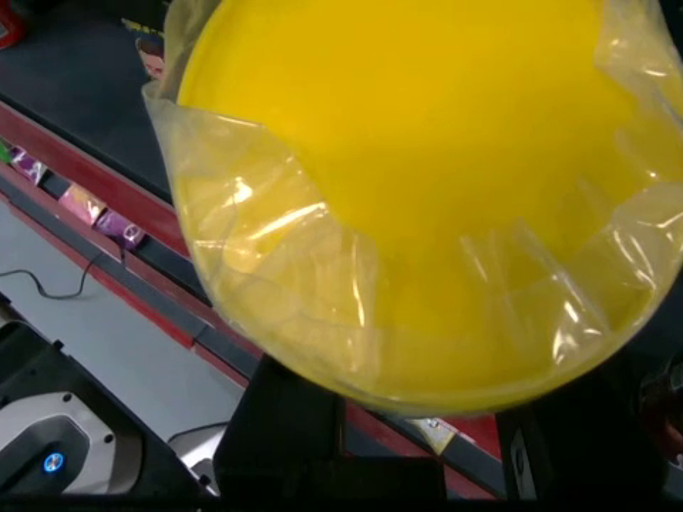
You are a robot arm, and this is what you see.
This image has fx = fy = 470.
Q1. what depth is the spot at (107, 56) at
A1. 516 mm.

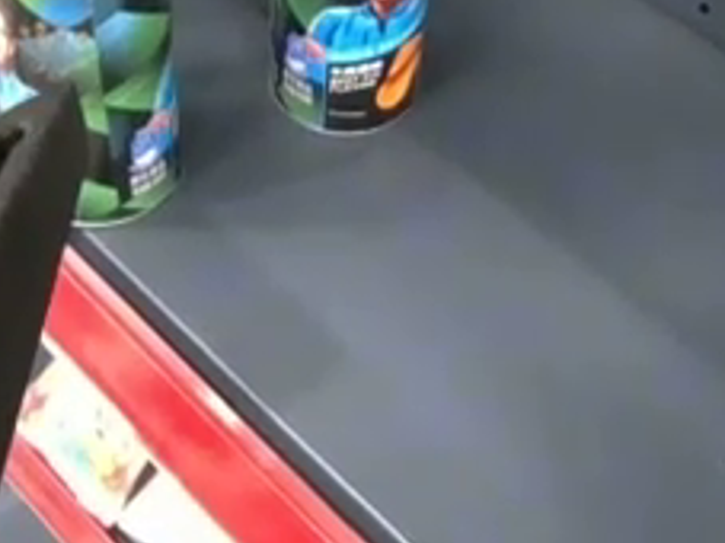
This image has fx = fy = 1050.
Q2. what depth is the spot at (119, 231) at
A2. 409 mm.

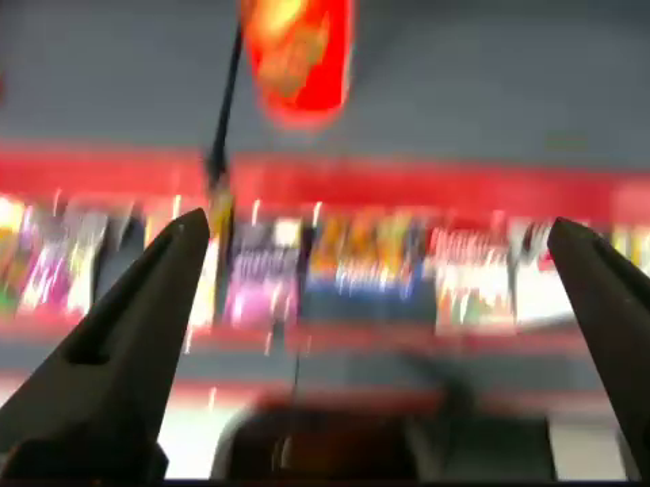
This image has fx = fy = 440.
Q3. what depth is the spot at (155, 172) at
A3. 296 mm.

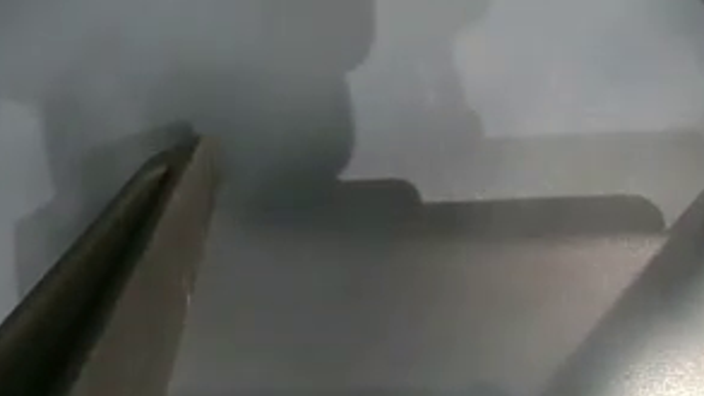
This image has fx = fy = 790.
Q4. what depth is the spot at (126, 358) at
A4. 98 mm.

